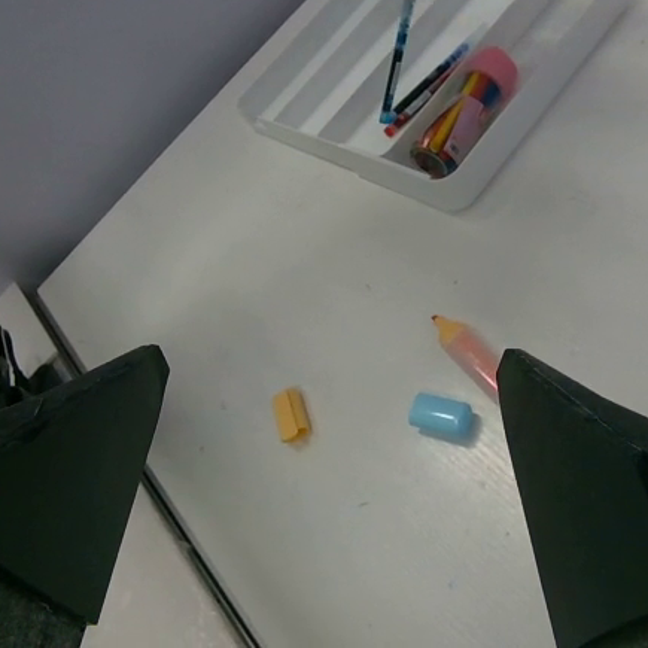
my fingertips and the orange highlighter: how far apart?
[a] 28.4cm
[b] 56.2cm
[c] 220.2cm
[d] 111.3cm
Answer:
[a] 28.4cm
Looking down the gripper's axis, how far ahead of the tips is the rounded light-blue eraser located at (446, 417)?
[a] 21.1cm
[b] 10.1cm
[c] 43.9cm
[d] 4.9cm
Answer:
[b] 10.1cm
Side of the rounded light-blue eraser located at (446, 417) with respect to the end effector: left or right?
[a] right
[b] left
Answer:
[a] right
